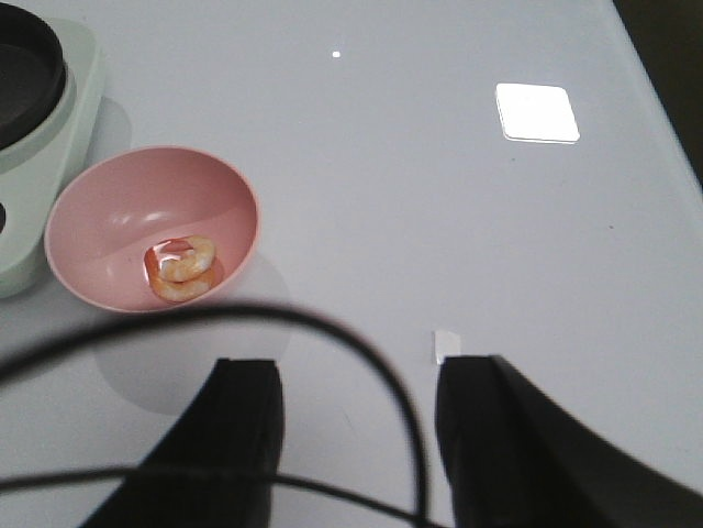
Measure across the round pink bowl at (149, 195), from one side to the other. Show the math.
Real size ≈ 11.4 cm
Edges: (136, 150), (167, 308)
Size in the image = sqrt((167 - 136)^2 + (308 - 150)^2) = 161 px
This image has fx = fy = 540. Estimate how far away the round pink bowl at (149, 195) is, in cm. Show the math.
Distance from the camera = focal length * real size / size in the image = 540 * 11.4 / 161 = 38.2 cm
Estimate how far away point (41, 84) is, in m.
0.415
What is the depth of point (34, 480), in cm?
32.1
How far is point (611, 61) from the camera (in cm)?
59.1
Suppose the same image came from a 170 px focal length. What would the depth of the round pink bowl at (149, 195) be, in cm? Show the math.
Distance from the camera = focal length * real size / size in the image = 170 * 11.4 / 161 = 12.0 cm
